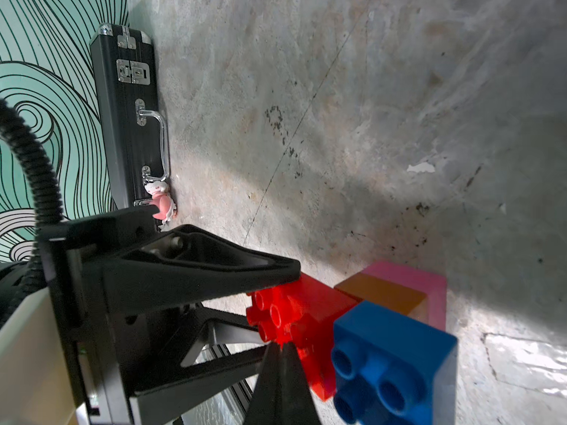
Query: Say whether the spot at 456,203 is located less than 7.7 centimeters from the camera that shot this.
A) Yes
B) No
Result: B
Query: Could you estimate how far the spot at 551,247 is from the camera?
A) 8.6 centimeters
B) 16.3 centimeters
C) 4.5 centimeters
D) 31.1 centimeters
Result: A
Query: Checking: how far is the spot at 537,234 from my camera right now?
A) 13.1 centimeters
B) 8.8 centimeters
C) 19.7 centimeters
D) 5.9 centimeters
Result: B
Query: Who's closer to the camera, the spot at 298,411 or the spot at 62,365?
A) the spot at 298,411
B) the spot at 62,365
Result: A
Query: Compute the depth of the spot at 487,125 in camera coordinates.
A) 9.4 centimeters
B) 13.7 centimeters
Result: A
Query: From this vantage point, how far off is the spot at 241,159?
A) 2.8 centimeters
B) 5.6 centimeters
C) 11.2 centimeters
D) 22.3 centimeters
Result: D
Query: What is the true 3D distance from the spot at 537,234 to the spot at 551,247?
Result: 0.5 centimeters
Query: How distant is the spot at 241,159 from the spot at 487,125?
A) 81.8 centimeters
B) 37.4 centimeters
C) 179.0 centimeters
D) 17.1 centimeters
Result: D
